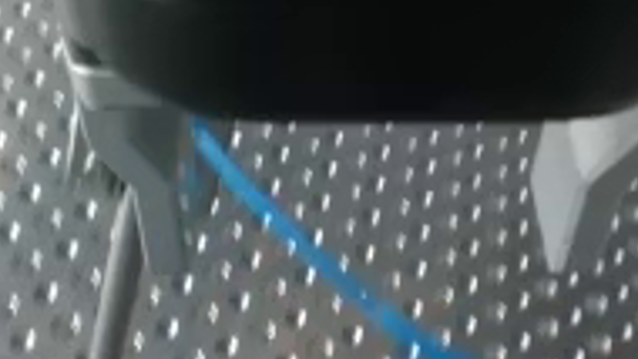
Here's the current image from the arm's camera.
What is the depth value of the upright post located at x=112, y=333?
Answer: ~244 mm.
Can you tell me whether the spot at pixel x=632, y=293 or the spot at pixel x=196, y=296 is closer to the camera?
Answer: The spot at pixel x=196, y=296.
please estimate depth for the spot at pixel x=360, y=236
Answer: ~378 mm.
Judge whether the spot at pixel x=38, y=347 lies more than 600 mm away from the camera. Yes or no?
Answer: No.
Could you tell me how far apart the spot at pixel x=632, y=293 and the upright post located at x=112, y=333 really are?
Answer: ~228 mm.
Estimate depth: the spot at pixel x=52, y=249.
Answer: ~335 mm.
